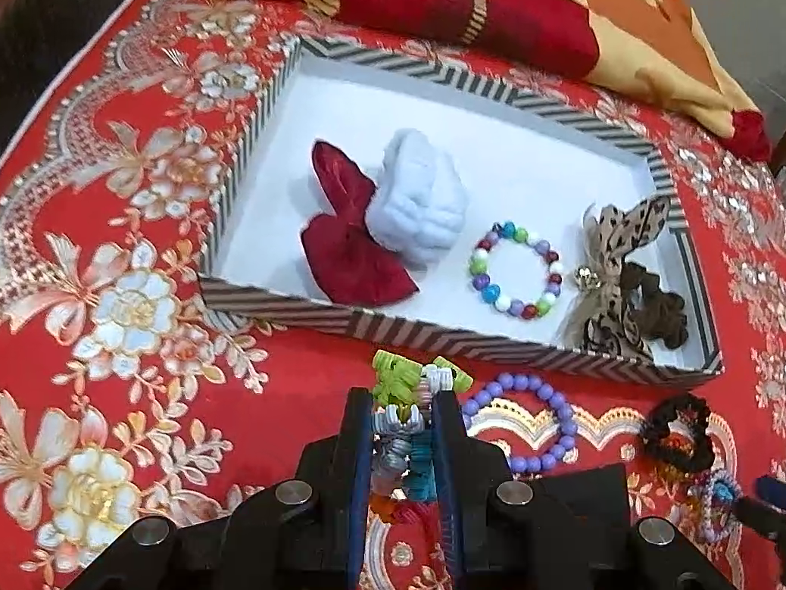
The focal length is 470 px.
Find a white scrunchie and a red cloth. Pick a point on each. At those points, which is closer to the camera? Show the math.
White scrunchie: pixel (415, 214), depth: about 24.7 cm
Red cloth: pixel (70, 388), depth: about 19.7 cm
Comparison: 19.7 < 24.7
Closer: red cloth
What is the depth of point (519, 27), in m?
0.398
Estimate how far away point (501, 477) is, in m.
0.085
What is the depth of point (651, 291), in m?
0.295
